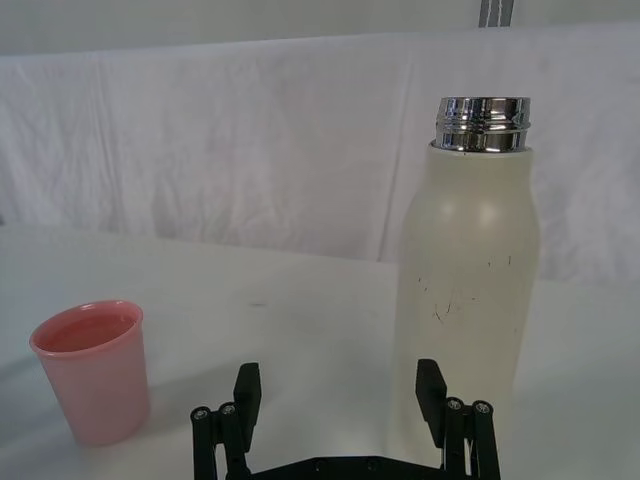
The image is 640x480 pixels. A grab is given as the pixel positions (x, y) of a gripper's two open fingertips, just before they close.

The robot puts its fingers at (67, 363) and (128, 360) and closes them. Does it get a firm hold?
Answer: No

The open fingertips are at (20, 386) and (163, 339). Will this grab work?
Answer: Yes

